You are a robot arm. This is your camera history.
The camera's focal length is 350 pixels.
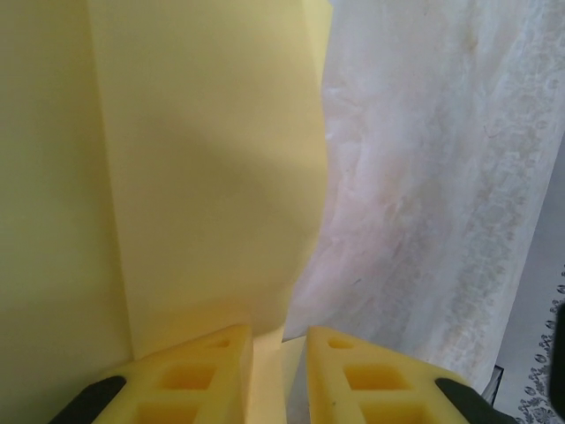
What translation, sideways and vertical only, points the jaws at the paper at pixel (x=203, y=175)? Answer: left 0.6 inches, up 1.9 inches
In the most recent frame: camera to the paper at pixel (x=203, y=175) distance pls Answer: 2.8 inches
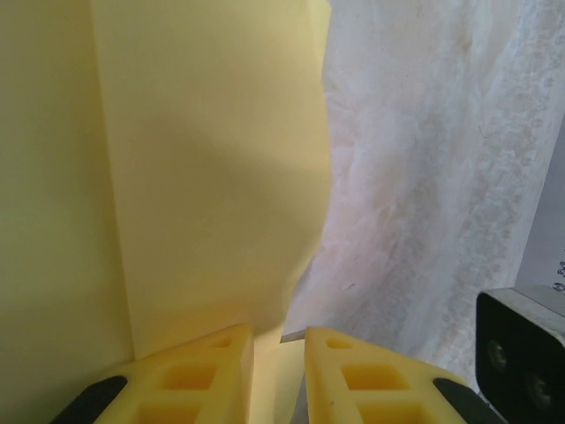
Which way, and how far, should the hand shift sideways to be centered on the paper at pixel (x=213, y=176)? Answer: left 0.6 inches
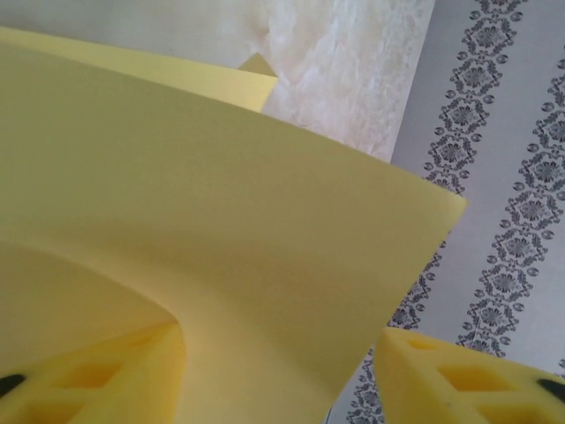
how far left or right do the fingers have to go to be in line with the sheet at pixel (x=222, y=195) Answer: left 0.5 inches
